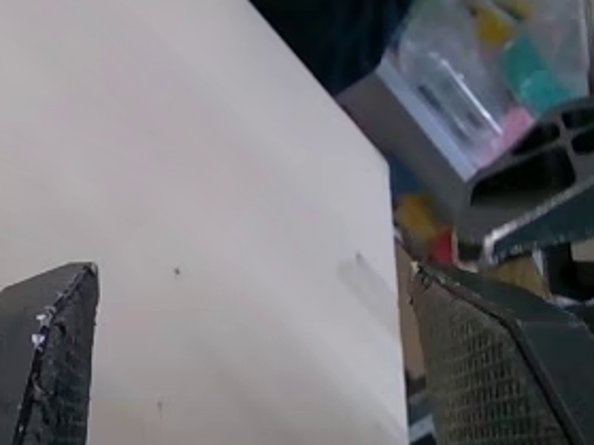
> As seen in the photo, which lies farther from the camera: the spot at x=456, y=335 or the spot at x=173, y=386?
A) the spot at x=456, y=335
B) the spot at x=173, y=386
B
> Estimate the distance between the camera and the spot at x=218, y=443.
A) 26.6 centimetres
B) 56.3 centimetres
A
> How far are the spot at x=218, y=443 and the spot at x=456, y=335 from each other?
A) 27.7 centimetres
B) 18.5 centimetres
B
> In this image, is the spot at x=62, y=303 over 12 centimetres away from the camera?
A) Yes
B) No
B
